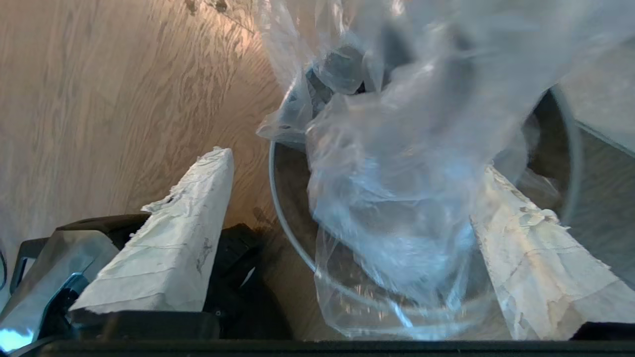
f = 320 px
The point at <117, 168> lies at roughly 754 millimetres from the camera.
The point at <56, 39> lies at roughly 773 millimetres from the camera.
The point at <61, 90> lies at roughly 790 millimetres from the camera.
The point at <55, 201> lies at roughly 865 millimetres from the camera.
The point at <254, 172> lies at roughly 623 millimetres from the camera.
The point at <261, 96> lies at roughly 597 millimetres from the camera.
